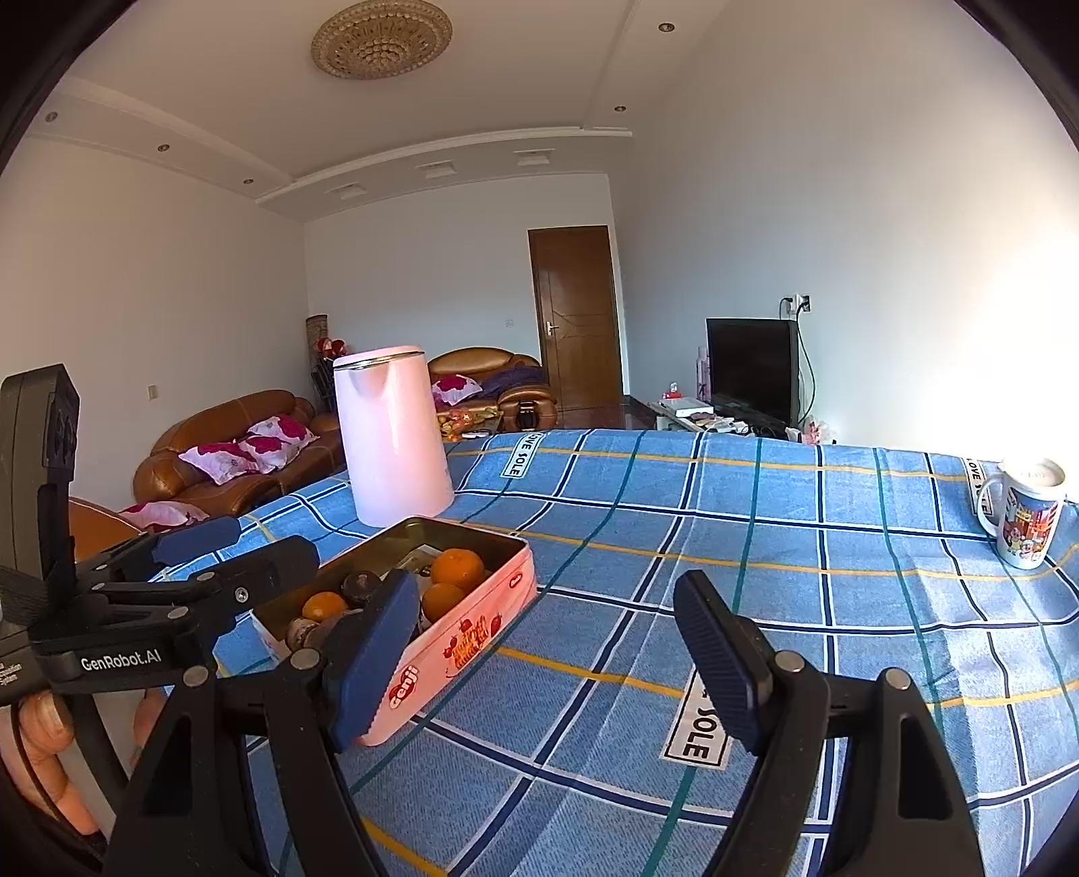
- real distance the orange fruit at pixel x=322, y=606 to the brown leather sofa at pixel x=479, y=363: 3856 mm.
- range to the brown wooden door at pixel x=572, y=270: 4245 mm.
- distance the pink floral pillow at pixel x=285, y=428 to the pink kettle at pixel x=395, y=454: 2781 mm.
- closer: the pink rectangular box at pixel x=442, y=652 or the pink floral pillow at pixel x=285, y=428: The pink rectangular box.
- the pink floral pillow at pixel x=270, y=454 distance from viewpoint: 2255 mm.
